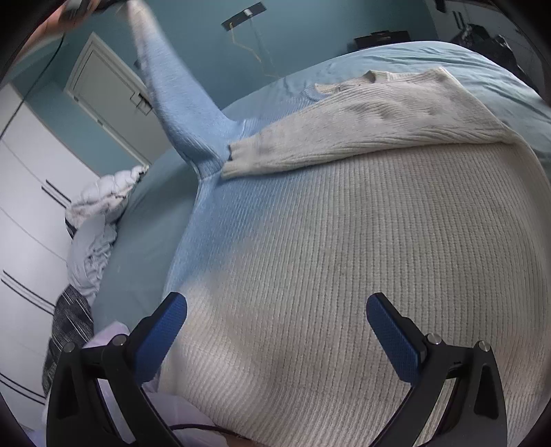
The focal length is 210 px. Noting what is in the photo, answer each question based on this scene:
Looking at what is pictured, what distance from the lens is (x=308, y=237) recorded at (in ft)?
0.726

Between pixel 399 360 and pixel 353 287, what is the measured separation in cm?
10.8

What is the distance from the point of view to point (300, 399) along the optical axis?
0.468 ft

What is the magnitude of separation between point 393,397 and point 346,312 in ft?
0.287

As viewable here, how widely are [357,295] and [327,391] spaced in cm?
8.8

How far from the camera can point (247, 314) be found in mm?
210

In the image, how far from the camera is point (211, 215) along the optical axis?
0.326 metres

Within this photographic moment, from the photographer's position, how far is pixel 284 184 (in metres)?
0.279

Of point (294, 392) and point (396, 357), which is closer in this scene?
point (396, 357)

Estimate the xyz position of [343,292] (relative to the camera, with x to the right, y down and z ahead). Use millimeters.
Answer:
(58, 49, 177)

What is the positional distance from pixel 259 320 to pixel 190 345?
10.1 cm

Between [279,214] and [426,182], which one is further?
[279,214]

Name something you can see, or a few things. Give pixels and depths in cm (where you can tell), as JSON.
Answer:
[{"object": "bed", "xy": [144, 220]}, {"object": "cream knit sweater", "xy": [344, 258], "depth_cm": 19.1}]

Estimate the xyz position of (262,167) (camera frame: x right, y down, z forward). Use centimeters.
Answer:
(-2.2, -10.4, 30.6)

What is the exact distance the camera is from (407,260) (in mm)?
158

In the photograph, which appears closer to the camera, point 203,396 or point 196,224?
point 203,396

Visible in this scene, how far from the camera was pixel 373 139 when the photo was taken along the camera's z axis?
0.219m

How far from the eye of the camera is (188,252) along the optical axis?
30.4 cm
